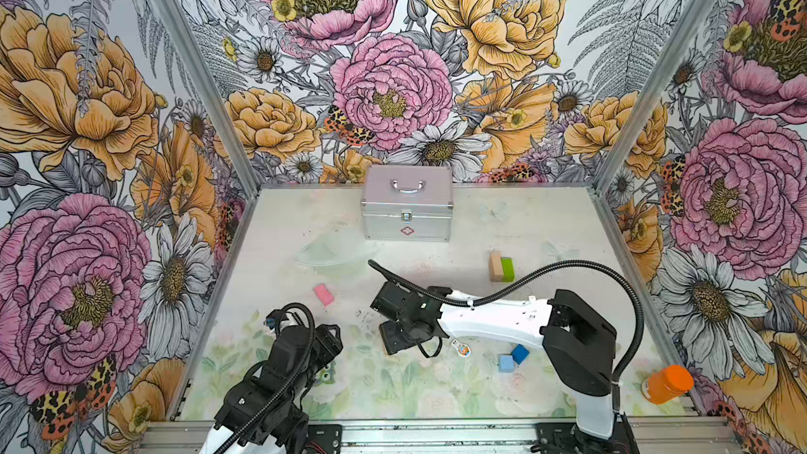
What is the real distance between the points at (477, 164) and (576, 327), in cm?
75.9
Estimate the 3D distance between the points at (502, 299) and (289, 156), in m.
0.893
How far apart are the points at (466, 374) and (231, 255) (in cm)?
77.7
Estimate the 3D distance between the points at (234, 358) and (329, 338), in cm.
31.0
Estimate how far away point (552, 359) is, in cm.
48.4
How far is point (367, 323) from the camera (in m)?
0.922
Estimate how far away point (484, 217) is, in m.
1.154
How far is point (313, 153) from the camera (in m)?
1.176
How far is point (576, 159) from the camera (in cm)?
120.4
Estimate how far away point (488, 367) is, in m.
0.852
